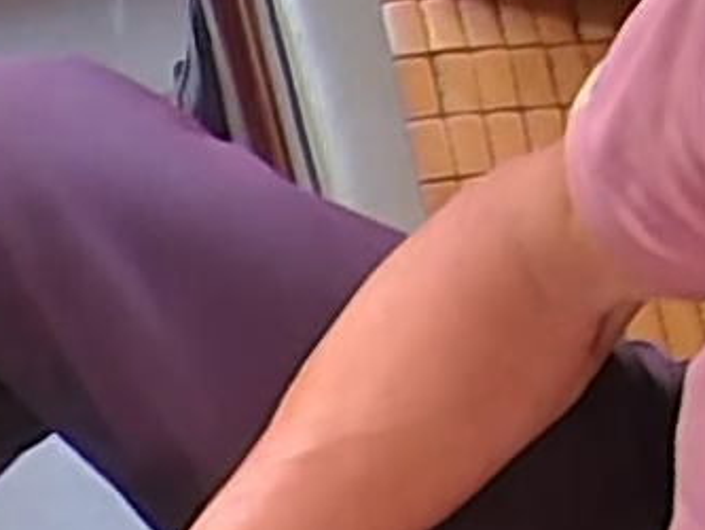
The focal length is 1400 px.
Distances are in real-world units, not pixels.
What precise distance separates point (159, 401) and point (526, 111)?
0.308 metres

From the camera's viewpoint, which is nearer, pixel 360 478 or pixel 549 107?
pixel 360 478

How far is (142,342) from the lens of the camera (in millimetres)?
563

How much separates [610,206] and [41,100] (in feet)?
0.805

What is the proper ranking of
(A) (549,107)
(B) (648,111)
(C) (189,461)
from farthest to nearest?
(A) (549,107), (C) (189,461), (B) (648,111)

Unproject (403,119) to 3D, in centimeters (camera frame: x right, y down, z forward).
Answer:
(2.7, -7.9, 77.2)

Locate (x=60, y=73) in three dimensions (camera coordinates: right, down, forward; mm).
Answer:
(-124, -81, 590)

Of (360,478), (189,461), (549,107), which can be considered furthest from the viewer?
(549,107)

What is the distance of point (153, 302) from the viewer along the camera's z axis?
1.849 ft

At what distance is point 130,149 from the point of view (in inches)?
23.13

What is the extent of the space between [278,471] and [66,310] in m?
0.107

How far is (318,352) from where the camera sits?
0.556 meters

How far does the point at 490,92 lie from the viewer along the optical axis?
31.10 inches

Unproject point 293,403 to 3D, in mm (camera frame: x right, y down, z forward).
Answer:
(-23, 54, 547)

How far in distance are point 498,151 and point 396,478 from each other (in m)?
0.291

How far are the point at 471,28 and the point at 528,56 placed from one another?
1.40 inches

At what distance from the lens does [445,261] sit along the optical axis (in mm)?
540

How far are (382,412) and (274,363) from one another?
0.221ft

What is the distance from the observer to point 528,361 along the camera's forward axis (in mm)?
537

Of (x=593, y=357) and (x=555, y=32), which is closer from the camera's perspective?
(x=593, y=357)

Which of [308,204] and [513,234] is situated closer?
[513,234]

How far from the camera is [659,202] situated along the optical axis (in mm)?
437

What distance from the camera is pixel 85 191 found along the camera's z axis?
56.2 centimetres
